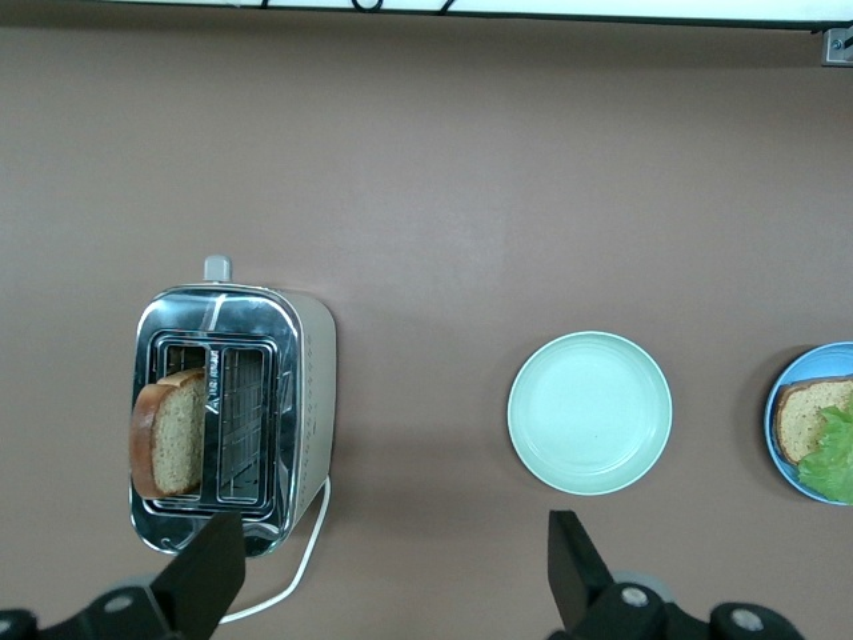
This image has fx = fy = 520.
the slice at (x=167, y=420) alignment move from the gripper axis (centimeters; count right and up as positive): [-21.2, -4.1]
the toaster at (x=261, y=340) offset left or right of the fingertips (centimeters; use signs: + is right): -14.0
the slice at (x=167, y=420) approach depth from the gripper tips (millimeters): 264
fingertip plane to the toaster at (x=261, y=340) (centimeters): 29.6
